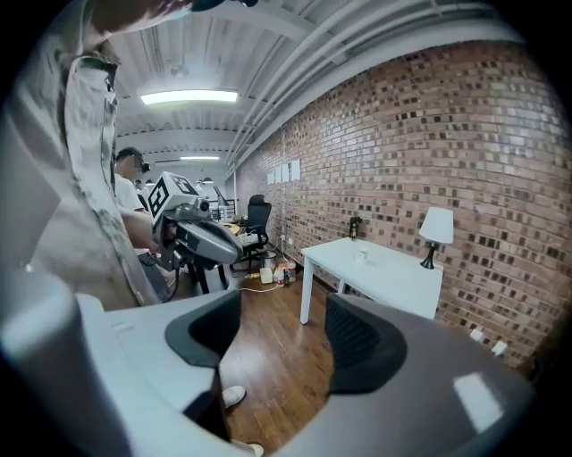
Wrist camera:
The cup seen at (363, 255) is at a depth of 69 cm.
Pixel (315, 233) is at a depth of 169 cm.
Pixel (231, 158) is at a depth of 435 cm.
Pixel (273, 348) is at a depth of 87 cm.
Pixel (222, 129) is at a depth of 292 cm.
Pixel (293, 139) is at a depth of 180 cm.
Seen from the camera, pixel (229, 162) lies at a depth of 458 cm.
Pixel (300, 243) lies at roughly 201 cm from the camera.
